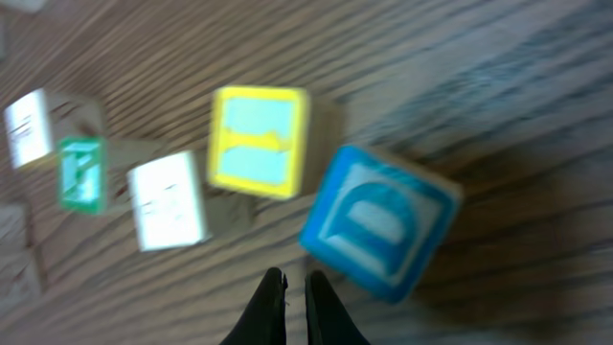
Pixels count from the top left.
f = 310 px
**Question:** Before I do anything, I need to know how wide the blue end block is.
**Answer:** about 1.2 in

**Question:** Say the depth of the yellowish cube.
**Answer:** about 3.4 in

**Question:** Measure how far the blue end block located at (386,205) and the yellowish cube located at (261,114) are from each other.
**Answer:** about 1.6 in

